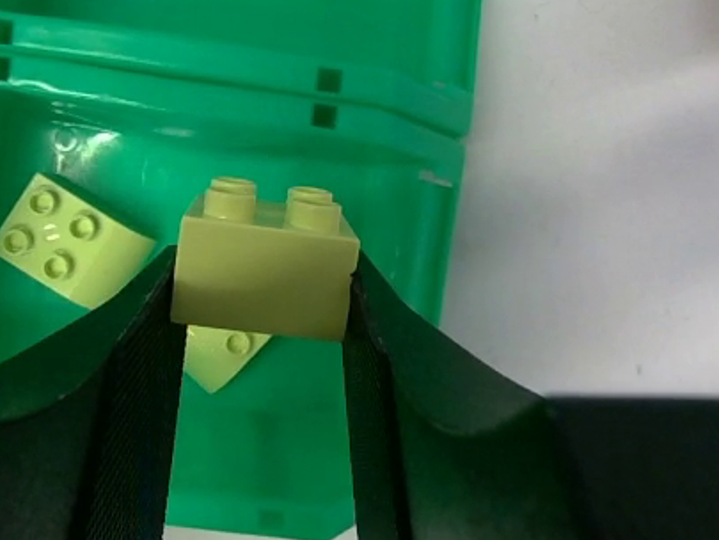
Operator: Scanning this photo from top to bottom, which of the yellow lego at <267, 269> or the yellow-green lego at <219, 354> do you reach last?
Robot: the yellow-green lego
Operator: Scanning this photo from bottom to top, which do you reach first, the yellow lego at <267, 269> or the yellow-green lego at <219, 354>?
Robot: the yellow-green lego
